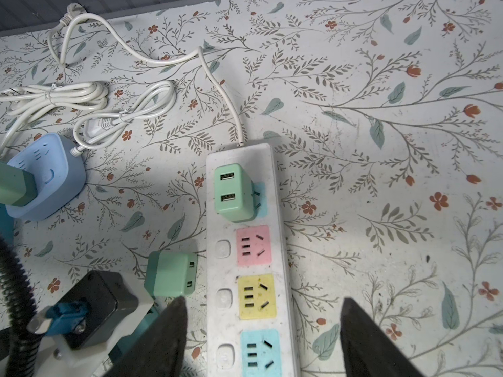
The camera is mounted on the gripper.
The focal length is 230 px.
Operator: Say the move that gets the fingers lined up with the white power strip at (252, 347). (in inches) Answer in a sentence.
Robot: Adjust 0.3 inches left and 4.7 inches down.
Operator: What is the distance that the fingertips are from the green plug at (3, 184)? (in inches) Tell me briefly.
Robot: Looks like 13.6 inches.
Operator: Give the depth of the white power strip relative to the camera. (in inches) Tell me briefly.
Robot: Somewhere near 7.7 inches.
